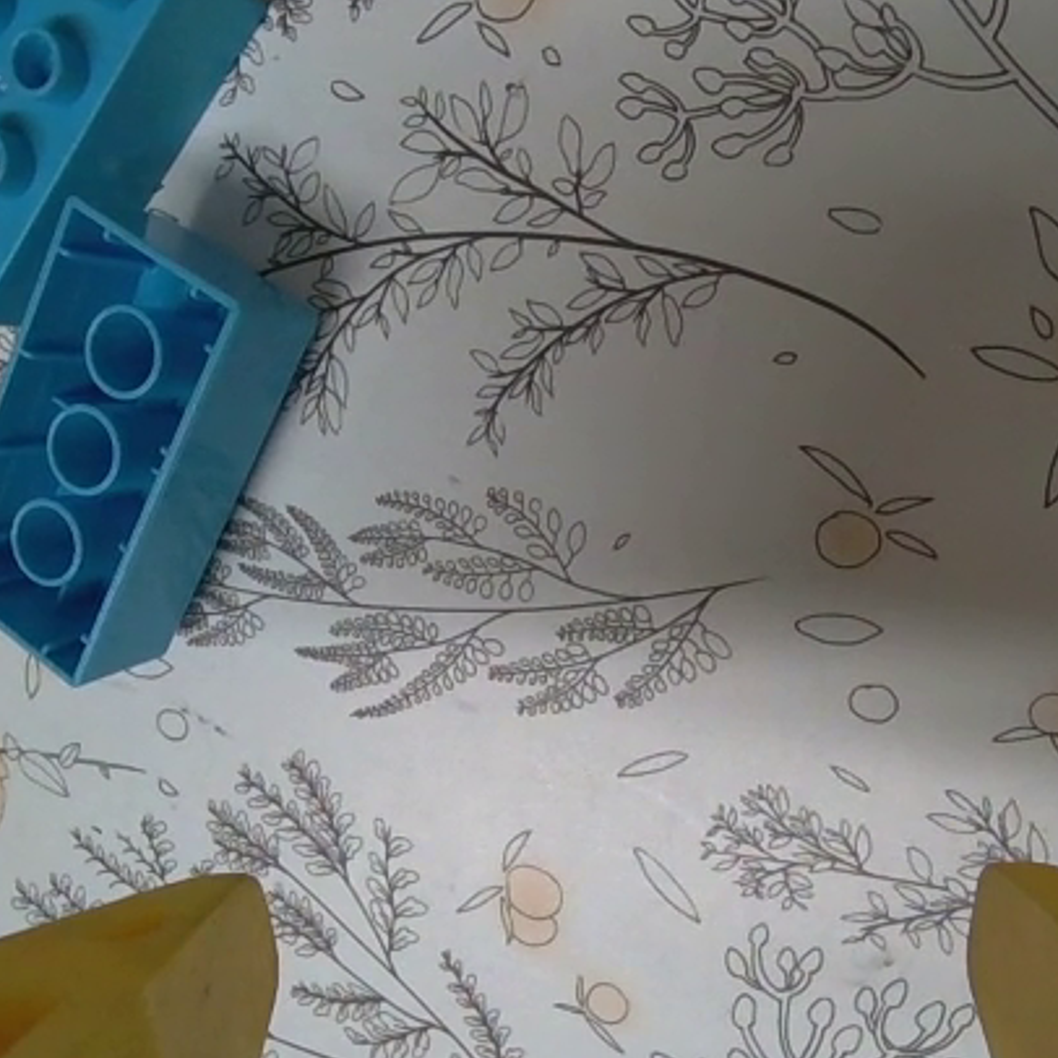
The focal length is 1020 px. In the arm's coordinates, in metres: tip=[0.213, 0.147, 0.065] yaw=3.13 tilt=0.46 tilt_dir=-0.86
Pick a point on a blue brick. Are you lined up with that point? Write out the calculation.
Blue brick: pixel (42, 74)
Spot straight below the gripper: (737, 741)
Gap right in the image ≈ -0.094 m
Gap up in the image ≈ 0.096 m
Image right, in the arm's axes = (cos(yaw), sin(yaw)) = (cos(3.13), sin(3.13)) = (-1.000, 0.012)
Image up, in the arm's axes = (-sin(yaw), cos(yaw)) = (-0.012, -1.000)
Move = gap right × image right + gap up × image up = -0.094 × (-1.000, 0.012) + 0.096 × (-0.012, -1.000) = (0.093, -0.097) m
New position = tip + move = (0.213, 0.147) + (0.093, -0.097) = (0.306, 0.050) m
Distance to move = √(0.093² + (-0.097)²) = 0.134 m
Lined up (within 0.02 m)? 0.134 ≥ 0.02, so no
